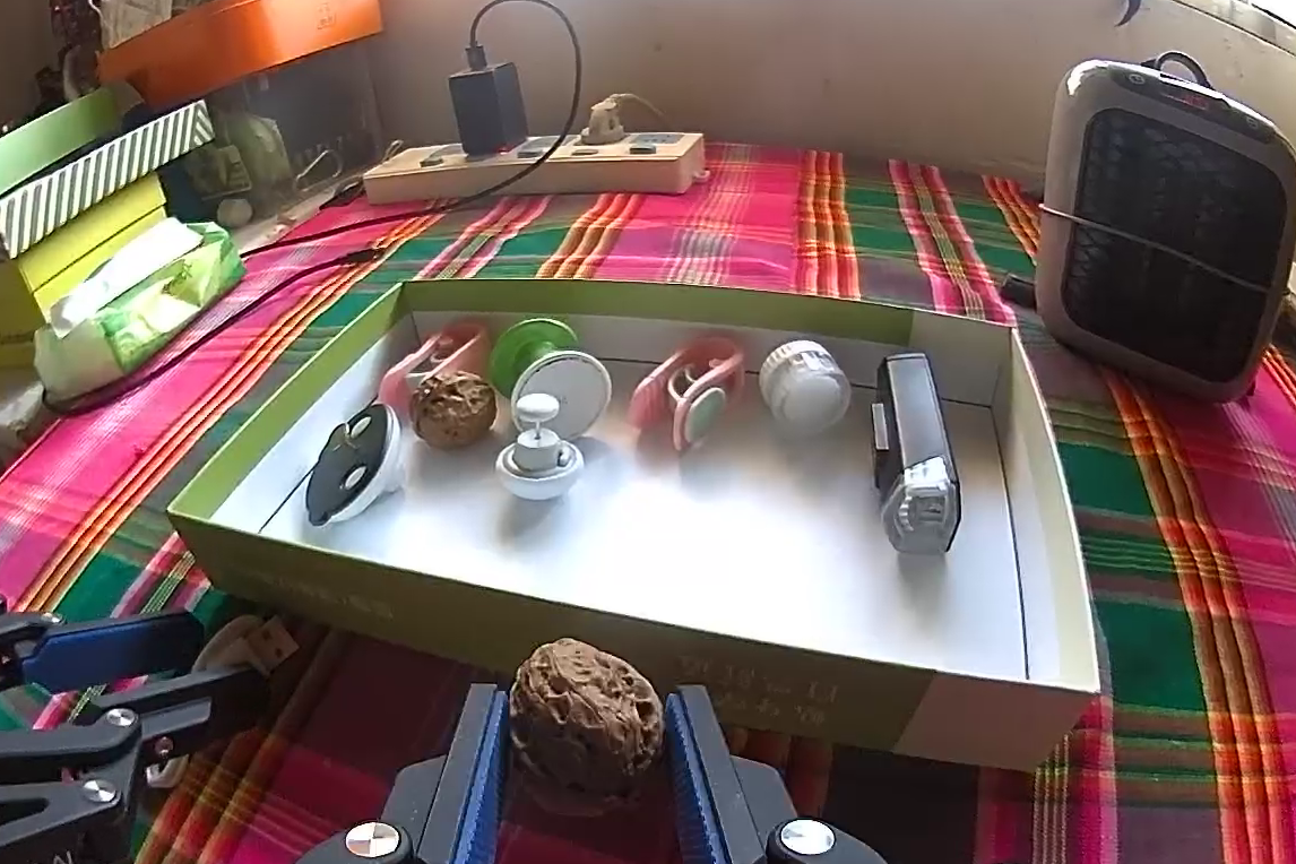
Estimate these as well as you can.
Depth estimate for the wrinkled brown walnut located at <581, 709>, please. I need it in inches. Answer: 4.3 in.
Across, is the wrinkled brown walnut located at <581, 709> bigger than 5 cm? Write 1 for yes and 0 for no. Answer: 0
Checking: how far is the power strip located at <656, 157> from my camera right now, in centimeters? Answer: 39.8 cm.
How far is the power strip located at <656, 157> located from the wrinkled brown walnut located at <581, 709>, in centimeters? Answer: 39.7 cm.
